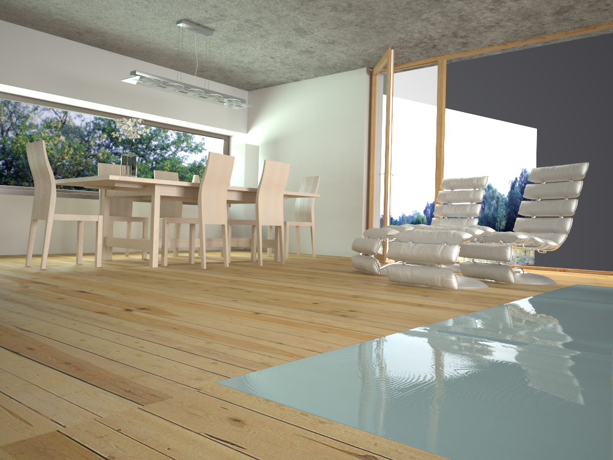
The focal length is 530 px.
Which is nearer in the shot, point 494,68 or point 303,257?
point 494,68

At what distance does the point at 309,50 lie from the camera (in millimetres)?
6231

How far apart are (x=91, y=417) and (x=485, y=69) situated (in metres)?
5.83

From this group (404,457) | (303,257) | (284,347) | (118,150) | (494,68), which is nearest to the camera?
(404,457)

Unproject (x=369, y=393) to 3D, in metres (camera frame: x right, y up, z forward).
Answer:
(0.15, -0.44, 1.30)

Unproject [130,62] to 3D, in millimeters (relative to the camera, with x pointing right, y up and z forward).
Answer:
(-2213, 1907, 6683)

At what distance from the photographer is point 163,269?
14.6 ft

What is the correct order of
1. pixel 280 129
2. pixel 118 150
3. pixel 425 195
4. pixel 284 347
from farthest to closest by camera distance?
1. pixel 425 195
2. pixel 280 129
3. pixel 118 150
4. pixel 284 347

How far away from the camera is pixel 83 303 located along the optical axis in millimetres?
2555

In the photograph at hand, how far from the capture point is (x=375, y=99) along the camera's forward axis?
669cm

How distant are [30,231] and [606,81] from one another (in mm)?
5475

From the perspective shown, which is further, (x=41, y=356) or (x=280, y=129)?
(x=280, y=129)

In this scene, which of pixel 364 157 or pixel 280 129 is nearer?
pixel 364 157

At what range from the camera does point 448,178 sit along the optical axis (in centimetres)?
584

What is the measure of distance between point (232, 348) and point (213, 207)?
313 cm

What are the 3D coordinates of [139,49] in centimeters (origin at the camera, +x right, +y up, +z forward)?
(-200, 197, 636)

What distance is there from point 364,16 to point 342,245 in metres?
2.95

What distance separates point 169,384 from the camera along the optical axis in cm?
133

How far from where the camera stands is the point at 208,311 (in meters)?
2.41

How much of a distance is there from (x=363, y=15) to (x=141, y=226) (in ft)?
12.4

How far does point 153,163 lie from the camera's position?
7.45 metres

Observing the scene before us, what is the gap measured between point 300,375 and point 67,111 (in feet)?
20.0

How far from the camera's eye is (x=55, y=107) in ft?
20.9
